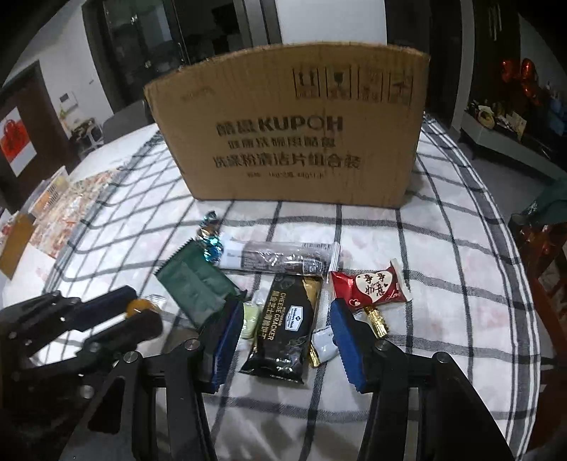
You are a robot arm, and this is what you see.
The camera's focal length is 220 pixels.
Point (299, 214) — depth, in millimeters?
214

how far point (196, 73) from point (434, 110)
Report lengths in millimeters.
3287

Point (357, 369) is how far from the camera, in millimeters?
68

